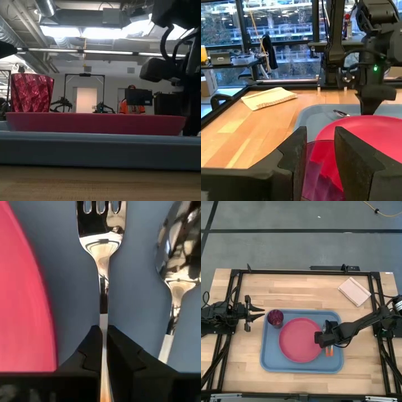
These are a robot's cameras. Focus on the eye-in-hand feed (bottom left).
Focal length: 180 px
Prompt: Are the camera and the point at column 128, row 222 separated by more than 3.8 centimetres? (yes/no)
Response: yes

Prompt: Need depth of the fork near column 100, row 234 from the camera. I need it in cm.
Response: 9.4 centimetres

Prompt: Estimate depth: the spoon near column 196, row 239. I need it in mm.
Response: 86 millimetres

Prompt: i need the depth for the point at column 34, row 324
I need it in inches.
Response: 4.5 inches

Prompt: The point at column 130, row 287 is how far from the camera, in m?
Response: 0.100 metres

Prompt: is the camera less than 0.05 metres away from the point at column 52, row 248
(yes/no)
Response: no

